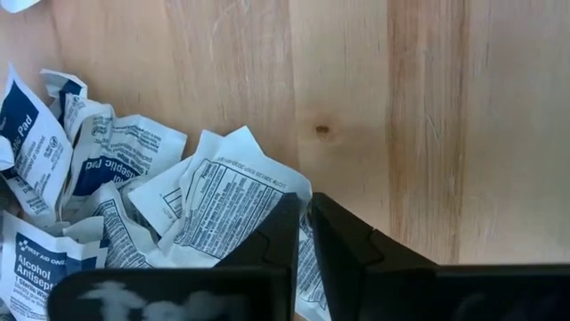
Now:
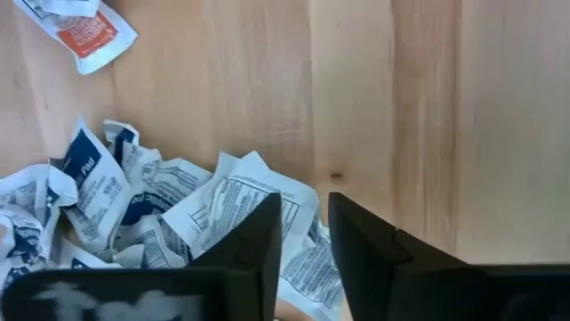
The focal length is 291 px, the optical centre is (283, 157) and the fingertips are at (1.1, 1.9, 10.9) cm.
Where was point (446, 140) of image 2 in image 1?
[452, 86]
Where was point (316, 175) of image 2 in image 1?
[298, 131]
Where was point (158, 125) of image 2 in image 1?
[111, 77]
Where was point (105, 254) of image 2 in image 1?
[53, 228]
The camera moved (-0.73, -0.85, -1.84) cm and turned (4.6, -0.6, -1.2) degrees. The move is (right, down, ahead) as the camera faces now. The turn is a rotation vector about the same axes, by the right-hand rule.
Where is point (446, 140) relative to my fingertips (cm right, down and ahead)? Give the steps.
In image 1: (452, 86)
Lens distortion: small
Corrected for the turn = (452, 86) rotated by (-4.6, 0.6, 1.2) degrees = (455, 113)
Parallax in y = 113 - 140 = -27 px
Pixels from centre = 113 - 157 = -44 px
Depth = (focal length * move down - pixels from centre * move ahead) / parallax = (291 * (-0.85) - (-44) * (-1.84)) / (-27) = (-247.35 - 80.96) / (-27) = -328.31 / (-27) = 12.2 cm
Right of the camera = (x - centre x) * depth / focal length = (446 - 283) * 12.2 / 291 = 6.8 cm
Down from the camera = (y - centre y) * depth / focal length = (140 - 157) * 12.2 / 291 = -0.7 cm
Offset = (right, down, depth) - fingertips = (6.8, -0.7, 12.2) - (1.1, 1.9, 10.9) = (5.7, -2.6, 1.3) cm
Would closing now pinch that exact spot? no
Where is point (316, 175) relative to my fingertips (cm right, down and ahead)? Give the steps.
In image 1: (298, 131)
Lens distortion: small
Corrected for the turn = (298, 131) rotated by (-4.6, 0.6, 1.2) degrees = (301, 155)
Parallax in y = 155 - 175 = -20 px
Pixels from centre = 155 - 157 = -2 px
Depth = (focal length * move down - pixels from centre * move ahead) / parallax = (291 * (-0.85) - (-2) * (-1.84)) / (-20) = (-247.35 - 3.68) / (-20) = -251.03 / (-20) = 12.6 cm
Right of the camera = (x - centre x) * depth / focal length = (316 - 283) * 12.6 / 291 = 1.4 cm
Down from the camera = (y - centre y) * depth / focal length = (175 - 157) * 12.6 / 291 = 0.8 cm
Offset = (right, down, depth) - fingertips = (1.4, 0.8, 12.6) - (1.1, 1.9, 10.9) = (0.3, -1.1, 1.7) cm
Would closing now pinch that exact spot? no
